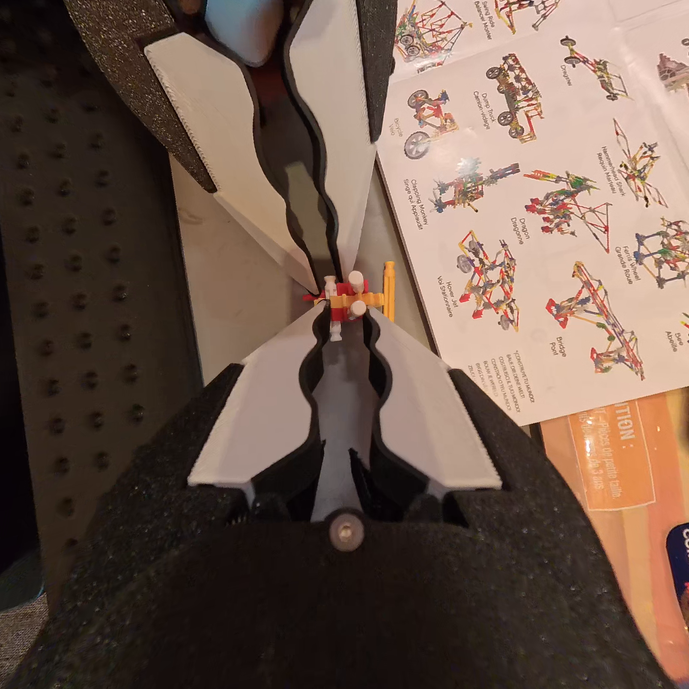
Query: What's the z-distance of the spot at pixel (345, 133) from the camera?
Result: ~4.4 inches
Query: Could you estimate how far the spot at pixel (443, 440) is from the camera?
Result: ~2.8 inches
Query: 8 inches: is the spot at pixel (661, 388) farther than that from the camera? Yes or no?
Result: no
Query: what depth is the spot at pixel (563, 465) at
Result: ~5.8 inches
